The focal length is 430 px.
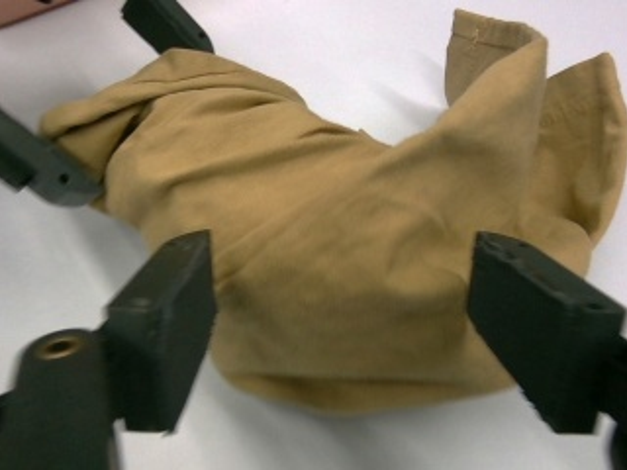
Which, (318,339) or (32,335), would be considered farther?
(32,335)

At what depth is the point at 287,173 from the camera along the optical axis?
0.103m

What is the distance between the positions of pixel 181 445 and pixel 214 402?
0.018 metres

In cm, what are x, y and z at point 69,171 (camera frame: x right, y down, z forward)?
(-8.0, -2.1, 13.6)

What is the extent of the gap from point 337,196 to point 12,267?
16.0 centimetres

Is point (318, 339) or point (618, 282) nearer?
point (318, 339)

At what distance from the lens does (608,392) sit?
0.068 meters

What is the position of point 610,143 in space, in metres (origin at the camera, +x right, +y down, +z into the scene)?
(0.115, -0.035, 0.166)

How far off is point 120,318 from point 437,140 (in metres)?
0.076

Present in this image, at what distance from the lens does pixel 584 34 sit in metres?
0.275

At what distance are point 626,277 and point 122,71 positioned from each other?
0.917 ft

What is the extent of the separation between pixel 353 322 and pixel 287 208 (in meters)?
0.031

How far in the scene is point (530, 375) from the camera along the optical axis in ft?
0.250

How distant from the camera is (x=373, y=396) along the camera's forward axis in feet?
0.412

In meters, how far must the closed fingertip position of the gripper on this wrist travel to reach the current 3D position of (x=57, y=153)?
0.096

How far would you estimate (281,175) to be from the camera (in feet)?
0.339

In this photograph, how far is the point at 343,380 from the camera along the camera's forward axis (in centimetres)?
12.5

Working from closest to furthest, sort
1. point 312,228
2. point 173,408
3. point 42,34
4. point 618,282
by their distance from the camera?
point 173,408, point 312,228, point 618,282, point 42,34

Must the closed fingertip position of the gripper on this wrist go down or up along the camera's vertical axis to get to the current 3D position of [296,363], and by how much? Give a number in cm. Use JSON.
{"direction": "down", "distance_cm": 2.5}

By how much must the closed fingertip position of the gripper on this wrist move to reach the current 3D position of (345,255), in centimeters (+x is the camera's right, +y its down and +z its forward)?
(0.1, -0.4, -1.6)

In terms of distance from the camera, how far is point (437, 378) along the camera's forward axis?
0.375ft

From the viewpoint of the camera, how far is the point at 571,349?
67mm

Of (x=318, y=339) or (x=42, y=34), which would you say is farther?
(x=42, y=34)

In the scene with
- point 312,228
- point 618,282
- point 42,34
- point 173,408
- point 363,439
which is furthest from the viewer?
point 42,34

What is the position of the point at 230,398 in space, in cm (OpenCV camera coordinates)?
(-3.0, 6.0, 15.4)

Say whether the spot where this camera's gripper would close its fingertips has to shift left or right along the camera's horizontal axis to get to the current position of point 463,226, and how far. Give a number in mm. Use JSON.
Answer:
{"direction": "right", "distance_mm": 33}
